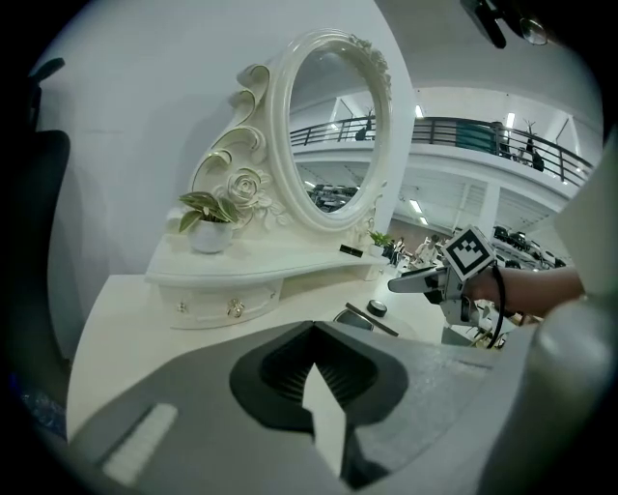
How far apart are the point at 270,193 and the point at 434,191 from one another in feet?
13.578

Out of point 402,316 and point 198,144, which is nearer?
point 198,144

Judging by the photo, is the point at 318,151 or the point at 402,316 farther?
the point at 318,151

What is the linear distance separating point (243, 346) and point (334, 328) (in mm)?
59

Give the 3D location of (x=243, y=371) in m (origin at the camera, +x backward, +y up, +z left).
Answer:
(-0.048, -0.052, 0.028)

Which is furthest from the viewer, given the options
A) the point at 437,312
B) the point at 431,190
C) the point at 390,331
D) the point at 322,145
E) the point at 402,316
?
the point at 322,145

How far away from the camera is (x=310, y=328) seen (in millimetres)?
96

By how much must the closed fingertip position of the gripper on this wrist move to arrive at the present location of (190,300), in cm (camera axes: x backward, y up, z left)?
(-2.3, -0.4, 14.4)

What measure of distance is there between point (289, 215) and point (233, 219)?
0.630 ft

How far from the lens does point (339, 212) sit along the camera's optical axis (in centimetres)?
48.8

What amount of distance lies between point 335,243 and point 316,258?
214 mm

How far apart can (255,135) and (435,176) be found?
3.313 m

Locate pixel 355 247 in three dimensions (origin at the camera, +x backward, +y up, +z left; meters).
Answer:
(-0.594, 0.011, -0.189)

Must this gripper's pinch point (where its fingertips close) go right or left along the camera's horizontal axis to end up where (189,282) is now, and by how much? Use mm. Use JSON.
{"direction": "left", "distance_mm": 125}

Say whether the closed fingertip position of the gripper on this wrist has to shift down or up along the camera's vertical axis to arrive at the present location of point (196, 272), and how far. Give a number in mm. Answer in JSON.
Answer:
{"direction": "up", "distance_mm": 30}

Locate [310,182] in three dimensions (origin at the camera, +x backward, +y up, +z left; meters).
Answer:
(-4.039, 1.975, 0.005)

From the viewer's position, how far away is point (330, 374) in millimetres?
82

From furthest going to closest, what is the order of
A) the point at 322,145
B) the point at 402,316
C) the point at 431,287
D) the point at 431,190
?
the point at 322,145 > the point at 431,190 > the point at 402,316 > the point at 431,287

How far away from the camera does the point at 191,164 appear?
0.709 feet

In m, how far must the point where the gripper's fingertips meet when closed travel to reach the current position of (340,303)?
0.241

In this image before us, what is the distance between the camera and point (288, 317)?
0.775 ft

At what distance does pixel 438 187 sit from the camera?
2.434 meters

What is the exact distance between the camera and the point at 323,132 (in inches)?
140.84

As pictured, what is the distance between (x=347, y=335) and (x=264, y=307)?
0.555ft

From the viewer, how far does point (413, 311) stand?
374mm

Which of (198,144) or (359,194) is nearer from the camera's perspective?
(198,144)

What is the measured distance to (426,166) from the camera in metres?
1.973
